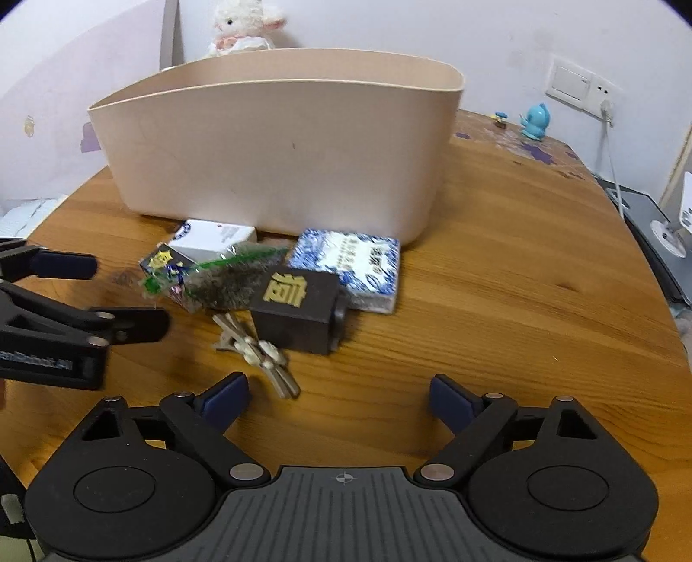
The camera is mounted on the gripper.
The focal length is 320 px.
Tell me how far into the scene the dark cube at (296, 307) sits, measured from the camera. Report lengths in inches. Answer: 5.7 in.
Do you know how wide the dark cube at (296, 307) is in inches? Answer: 1.7 in.
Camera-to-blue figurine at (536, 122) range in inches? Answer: 16.0 in.
